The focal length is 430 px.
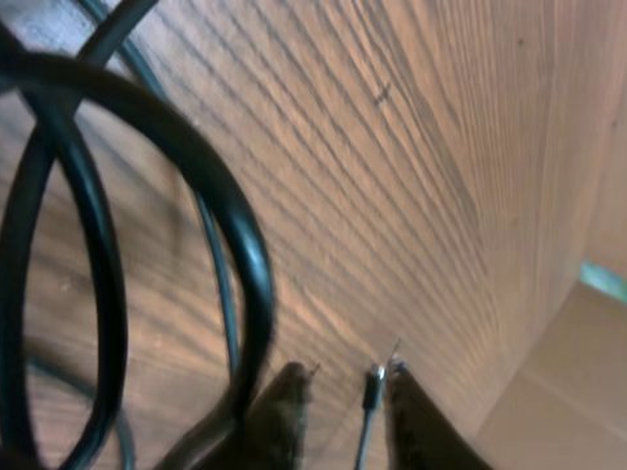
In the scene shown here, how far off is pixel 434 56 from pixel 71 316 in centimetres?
16.8

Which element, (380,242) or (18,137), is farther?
(380,242)

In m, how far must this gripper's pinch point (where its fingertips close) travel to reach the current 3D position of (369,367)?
0.198

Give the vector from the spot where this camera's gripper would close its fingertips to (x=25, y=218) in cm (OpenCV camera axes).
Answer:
(-7.2, -3.8, 0.6)

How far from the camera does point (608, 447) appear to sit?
65.5cm

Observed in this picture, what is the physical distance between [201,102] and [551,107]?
28.3 centimetres

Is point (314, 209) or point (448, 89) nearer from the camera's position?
point (314, 209)

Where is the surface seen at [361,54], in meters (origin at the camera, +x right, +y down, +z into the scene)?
(0.018, -0.066, 0.154)

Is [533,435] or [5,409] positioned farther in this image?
[533,435]

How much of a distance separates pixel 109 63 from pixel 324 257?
0.117 m

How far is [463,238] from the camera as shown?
29.5 centimetres

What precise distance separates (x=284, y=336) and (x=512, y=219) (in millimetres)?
248

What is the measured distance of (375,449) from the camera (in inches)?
14.46

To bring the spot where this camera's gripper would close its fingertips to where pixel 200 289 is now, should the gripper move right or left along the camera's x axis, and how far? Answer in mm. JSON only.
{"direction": "left", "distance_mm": 47}

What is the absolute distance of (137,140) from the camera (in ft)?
0.379

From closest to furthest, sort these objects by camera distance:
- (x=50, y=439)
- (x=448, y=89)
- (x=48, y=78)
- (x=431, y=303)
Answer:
(x=48, y=78) < (x=50, y=439) < (x=448, y=89) < (x=431, y=303)

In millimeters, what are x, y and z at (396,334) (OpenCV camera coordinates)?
(58, 69, 289)

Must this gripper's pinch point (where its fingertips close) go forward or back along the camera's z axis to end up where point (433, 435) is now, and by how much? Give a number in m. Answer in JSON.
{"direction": "back", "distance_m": 0.034}

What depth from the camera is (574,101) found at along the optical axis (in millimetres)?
328

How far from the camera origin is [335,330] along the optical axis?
23.0cm

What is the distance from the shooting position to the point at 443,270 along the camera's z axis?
297 mm

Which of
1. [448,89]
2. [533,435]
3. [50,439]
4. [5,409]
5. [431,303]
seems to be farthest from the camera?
[533,435]

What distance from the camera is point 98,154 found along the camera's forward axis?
11.1 cm

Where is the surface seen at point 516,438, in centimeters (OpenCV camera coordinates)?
(36.2, 36.3, 72.2)

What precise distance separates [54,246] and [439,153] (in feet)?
0.584

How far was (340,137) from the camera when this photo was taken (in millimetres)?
166

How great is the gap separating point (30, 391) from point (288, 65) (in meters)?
0.122
